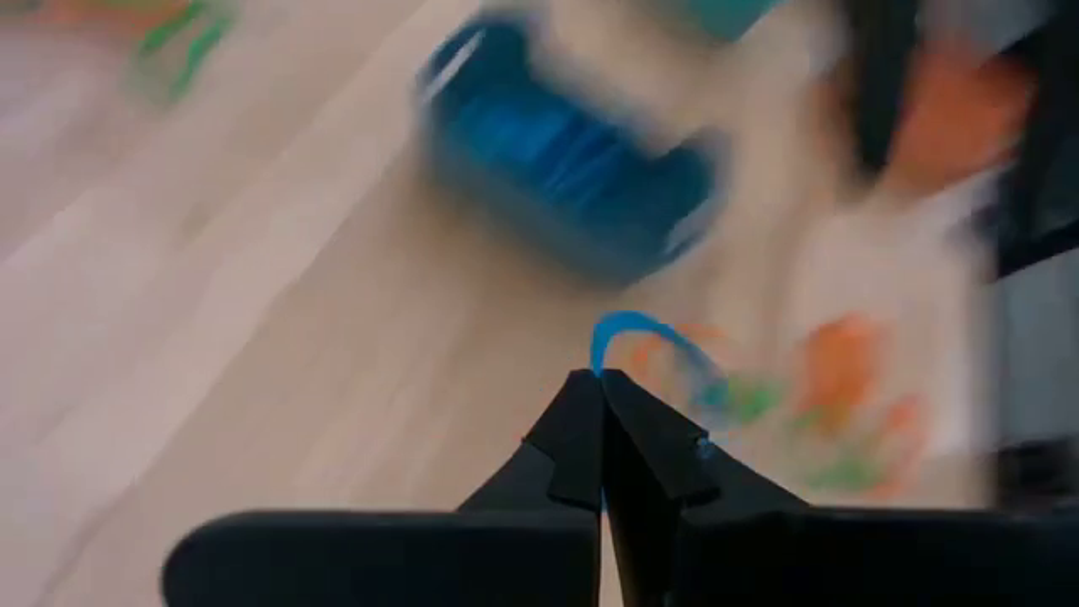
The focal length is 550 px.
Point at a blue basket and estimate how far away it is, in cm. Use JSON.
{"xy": [612, 208], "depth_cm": 32.3}
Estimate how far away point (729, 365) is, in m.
0.320
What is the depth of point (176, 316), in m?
0.228
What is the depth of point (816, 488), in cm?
30.6
